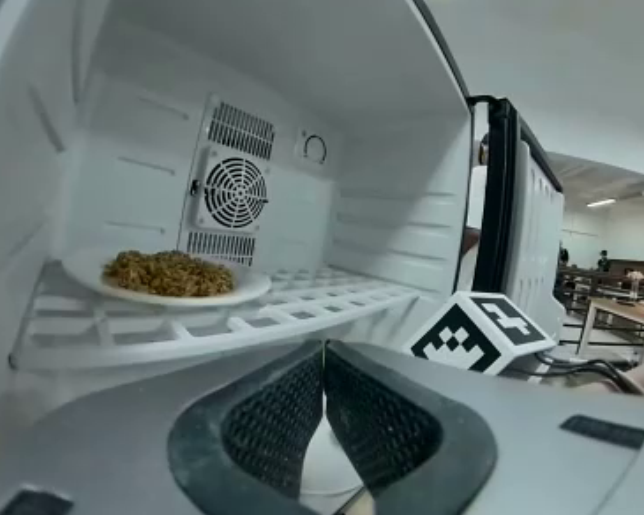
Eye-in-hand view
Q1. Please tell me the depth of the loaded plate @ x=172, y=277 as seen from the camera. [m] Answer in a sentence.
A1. The loaded plate @ x=172, y=277 is at a depth of 0.156 metres.

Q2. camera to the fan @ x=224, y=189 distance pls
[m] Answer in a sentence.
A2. In camera coordinates, the fan @ x=224, y=189 has a depth of 0.274 metres.

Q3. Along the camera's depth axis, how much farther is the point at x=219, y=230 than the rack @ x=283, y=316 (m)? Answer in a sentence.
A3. The range offset of the point at x=219, y=230 beyond the rack @ x=283, y=316 is 0.113 metres.

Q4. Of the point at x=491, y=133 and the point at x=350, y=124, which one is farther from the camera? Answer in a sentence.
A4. Given the point at x=350, y=124 and the point at x=491, y=133, the farther one from the lens is the point at x=350, y=124.

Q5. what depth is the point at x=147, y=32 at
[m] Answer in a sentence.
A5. By my estimate, the point at x=147, y=32 is 0.165 metres from the camera.

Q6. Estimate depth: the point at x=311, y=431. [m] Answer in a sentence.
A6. The estimated depth of the point at x=311, y=431 from the camera is 0.104 metres.

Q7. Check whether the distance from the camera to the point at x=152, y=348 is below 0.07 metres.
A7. nope

